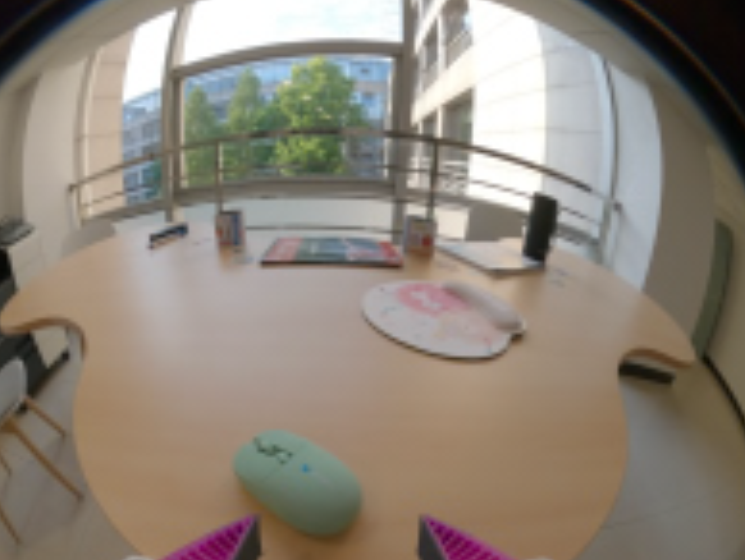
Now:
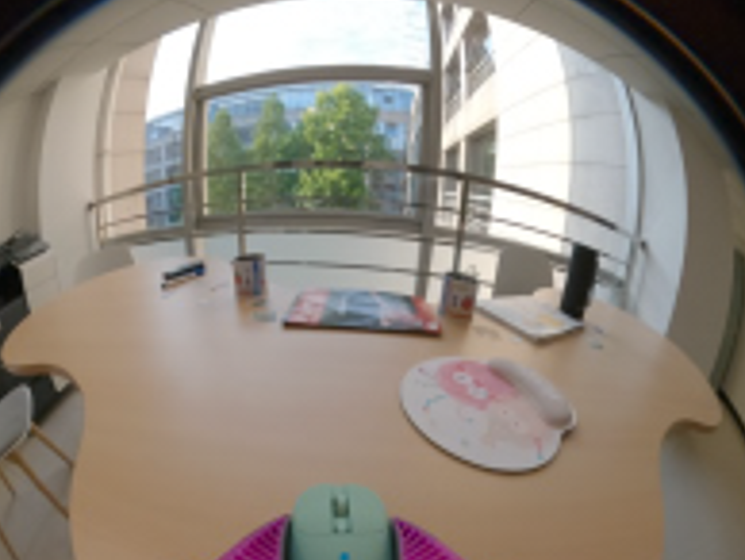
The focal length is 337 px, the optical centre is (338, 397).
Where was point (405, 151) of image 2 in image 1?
[382, 120]
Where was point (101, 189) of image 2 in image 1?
[81, 171]
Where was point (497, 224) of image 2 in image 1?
[473, 186]
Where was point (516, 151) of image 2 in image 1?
[492, 118]
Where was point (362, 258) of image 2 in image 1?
[338, 220]
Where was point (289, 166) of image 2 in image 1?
[266, 137]
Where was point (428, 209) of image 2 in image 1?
[401, 171]
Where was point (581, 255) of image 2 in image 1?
[542, 203]
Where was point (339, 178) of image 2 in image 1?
[316, 148]
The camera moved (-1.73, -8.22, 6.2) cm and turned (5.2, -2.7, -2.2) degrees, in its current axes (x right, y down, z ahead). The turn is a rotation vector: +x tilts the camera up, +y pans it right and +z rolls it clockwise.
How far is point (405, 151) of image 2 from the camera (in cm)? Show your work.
Same point in image 1: (382, 120)
Lens distortion: too large to triangulate
Estimated depth ≈ 152.0 cm
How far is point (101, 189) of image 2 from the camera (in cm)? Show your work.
Same point in image 1: (81, 171)
Lens distortion: too large to triangulate
Estimated depth ≈ 174.6 cm
